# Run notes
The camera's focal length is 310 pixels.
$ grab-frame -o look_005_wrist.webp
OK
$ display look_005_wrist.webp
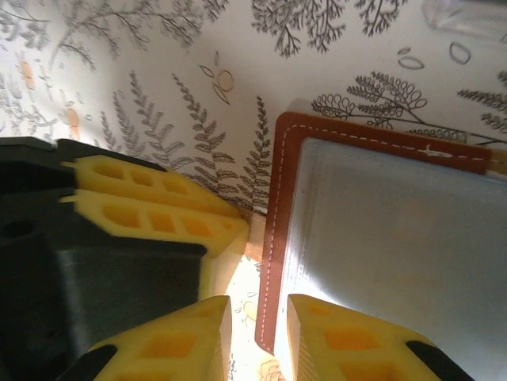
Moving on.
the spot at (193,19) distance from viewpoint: 0.113 metres
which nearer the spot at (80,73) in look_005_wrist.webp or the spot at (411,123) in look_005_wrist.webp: The spot at (411,123) in look_005_wrist.webp
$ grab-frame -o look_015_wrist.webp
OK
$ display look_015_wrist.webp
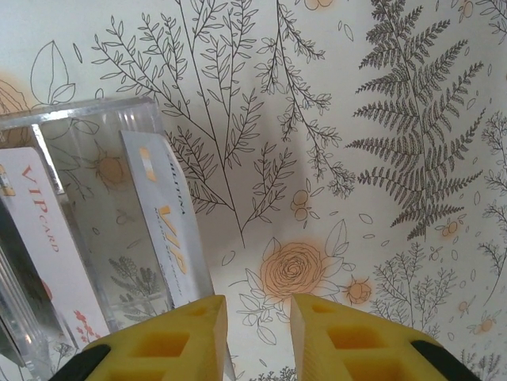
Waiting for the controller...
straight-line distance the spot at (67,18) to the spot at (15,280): 0.106 metres
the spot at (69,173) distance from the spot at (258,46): 0.109 metres
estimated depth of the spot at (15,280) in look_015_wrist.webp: 0.114 metres
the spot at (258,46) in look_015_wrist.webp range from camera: 0.150 metres
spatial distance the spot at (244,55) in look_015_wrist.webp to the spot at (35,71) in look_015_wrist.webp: 0.091 metres
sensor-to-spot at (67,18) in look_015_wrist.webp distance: 0.126 metres
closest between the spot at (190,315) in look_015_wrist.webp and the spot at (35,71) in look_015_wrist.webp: The spot at (190,315) in look_015_wrist.webp
